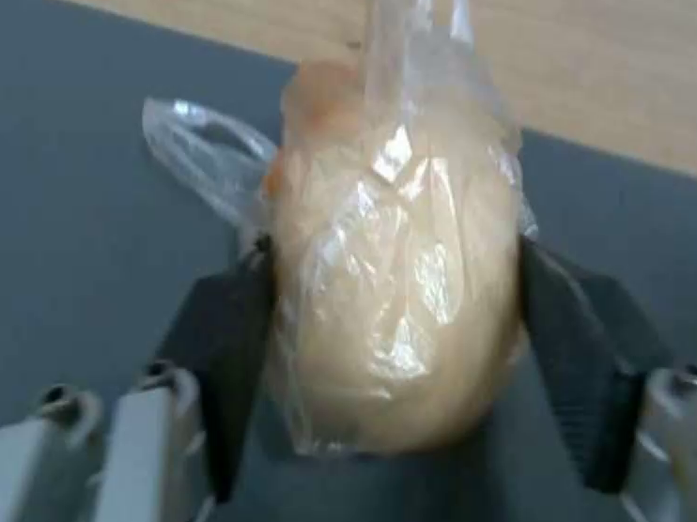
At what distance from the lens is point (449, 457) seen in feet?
0.403

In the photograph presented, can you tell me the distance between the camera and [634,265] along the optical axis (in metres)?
0.168

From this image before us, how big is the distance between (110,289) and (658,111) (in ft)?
0.836

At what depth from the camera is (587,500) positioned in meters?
0.120

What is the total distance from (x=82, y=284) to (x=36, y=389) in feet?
0.087

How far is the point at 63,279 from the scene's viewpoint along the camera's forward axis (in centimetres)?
13.6

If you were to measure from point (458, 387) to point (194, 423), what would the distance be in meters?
0.059

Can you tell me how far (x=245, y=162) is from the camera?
6.65 inches

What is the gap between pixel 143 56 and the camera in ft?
0.645

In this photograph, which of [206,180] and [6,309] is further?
[206,180]

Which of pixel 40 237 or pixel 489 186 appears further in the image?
pixel 40 237

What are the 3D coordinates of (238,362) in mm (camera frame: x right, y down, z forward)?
(-22, 15, 92)

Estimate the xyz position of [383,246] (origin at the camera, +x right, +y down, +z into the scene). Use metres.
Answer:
(0.008, -0.003, 0.108)

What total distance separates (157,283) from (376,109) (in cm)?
7.6

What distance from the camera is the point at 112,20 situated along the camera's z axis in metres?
0.208

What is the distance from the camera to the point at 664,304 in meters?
0.159

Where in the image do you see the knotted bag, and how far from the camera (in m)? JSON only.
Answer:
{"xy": [396, 284], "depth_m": 0.107}

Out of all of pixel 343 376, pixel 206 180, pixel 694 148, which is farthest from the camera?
pixel 694 148
